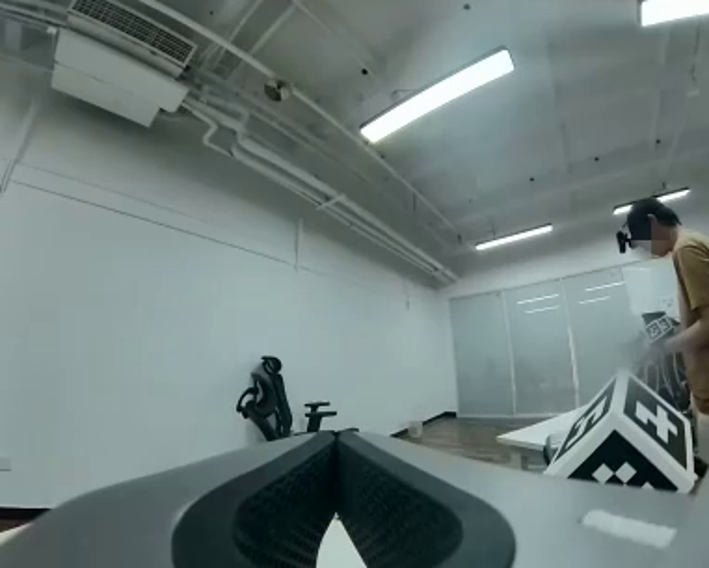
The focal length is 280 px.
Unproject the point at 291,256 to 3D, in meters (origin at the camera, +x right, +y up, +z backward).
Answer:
(-2.036, 0.921, -8.959)

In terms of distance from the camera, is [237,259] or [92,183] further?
[237,259]

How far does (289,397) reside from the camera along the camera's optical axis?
753.7 centimetres

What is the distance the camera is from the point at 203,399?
5662mm

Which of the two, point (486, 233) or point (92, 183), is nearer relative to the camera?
point (92, 183)

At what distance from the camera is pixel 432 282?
17344 mm

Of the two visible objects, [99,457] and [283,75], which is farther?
[283,75]

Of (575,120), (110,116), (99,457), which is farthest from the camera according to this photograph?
(575,120)

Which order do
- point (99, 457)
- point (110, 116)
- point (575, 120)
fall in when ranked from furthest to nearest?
point (575, 120) > point (110, 116) > point (99, 457)

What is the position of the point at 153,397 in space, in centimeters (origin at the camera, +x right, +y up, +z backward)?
(-423.2, -233.1, -482.6)

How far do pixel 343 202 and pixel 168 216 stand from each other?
16.411 ft

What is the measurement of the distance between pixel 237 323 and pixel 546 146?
43.276ft

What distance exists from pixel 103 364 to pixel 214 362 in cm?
250.3

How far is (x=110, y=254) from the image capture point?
4851mm

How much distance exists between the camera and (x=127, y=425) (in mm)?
4236

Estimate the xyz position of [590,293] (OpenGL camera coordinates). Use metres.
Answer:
(12.227, -0.254, -12.225)

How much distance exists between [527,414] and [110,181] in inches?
752.81

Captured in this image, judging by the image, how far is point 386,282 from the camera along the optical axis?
1304.1cm

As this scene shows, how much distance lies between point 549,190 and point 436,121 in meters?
7.137

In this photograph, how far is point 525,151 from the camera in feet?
33.856

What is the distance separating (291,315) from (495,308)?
12206 millimetres

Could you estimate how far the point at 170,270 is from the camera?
5.852 metres

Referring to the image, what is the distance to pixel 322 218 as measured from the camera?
10.710 m
